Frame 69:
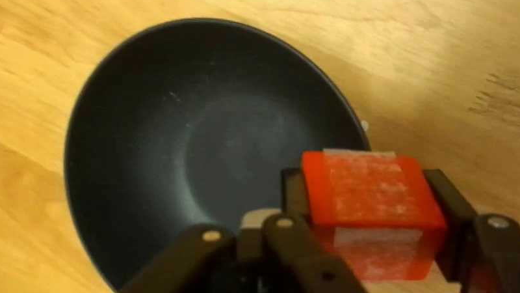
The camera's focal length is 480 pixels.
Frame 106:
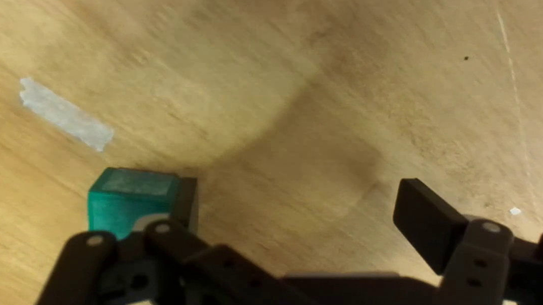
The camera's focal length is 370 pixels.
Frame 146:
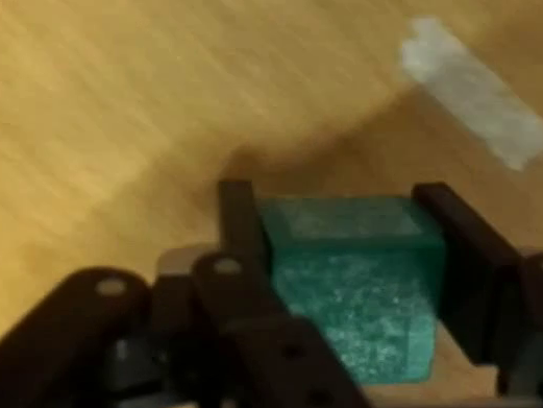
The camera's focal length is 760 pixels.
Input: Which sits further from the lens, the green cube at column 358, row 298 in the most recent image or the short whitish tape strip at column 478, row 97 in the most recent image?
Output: The short whitish tape strip.
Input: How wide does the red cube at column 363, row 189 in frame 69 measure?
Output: 0.041 m.
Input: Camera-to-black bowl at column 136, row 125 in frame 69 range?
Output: 0.289 m.
